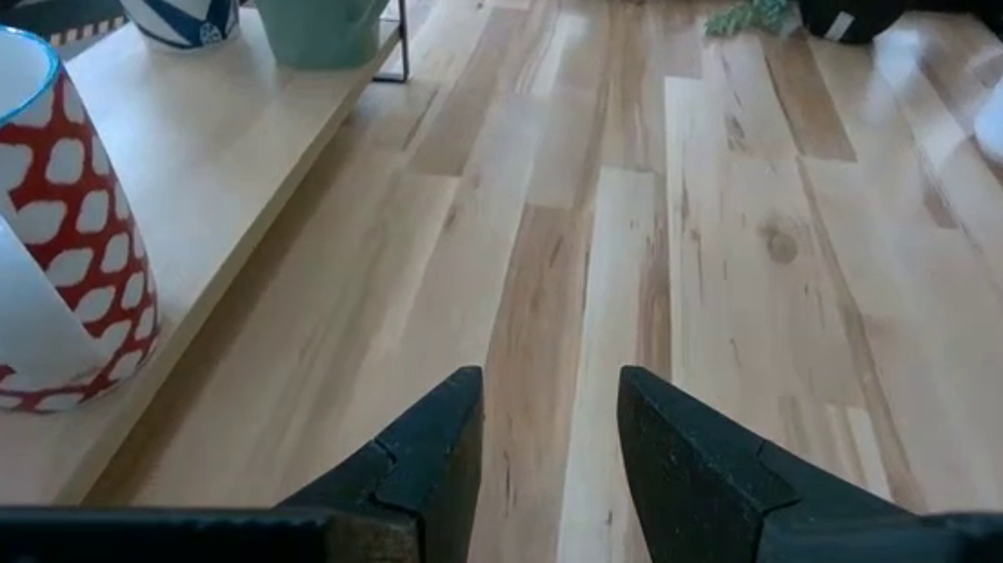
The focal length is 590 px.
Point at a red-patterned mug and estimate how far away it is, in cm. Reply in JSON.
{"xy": [39, 311], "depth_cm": 14.4}
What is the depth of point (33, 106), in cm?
14.7
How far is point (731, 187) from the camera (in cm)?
37.9
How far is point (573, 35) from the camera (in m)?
0.538
